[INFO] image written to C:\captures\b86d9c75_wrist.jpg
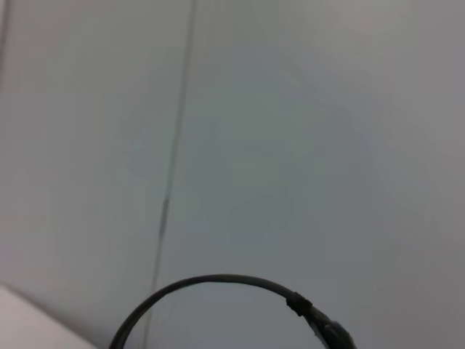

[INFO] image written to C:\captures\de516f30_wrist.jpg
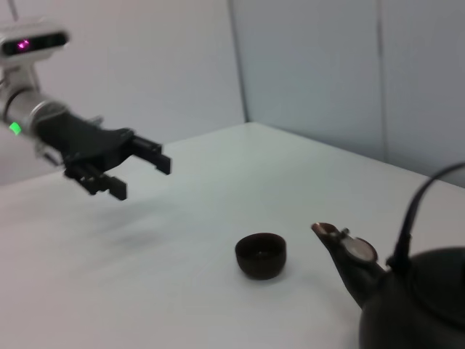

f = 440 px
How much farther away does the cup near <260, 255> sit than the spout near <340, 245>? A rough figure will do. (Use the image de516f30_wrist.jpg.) 0.13 metres
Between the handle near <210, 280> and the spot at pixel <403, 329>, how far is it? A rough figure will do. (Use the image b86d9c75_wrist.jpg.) 0.20 metres
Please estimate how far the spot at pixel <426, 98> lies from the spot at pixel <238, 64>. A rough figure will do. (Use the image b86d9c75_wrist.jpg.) 0.19 metres
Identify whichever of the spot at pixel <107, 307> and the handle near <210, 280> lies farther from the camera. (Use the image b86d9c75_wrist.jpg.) The spot at pixel <107, 307>
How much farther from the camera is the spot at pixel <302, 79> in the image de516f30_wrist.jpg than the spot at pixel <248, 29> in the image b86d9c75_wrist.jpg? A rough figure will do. 0.36 metres
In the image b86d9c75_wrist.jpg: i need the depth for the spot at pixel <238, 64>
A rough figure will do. 0.46 metres
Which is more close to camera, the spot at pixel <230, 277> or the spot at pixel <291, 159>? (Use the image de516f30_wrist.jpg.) The spot at pixel <230, 277>
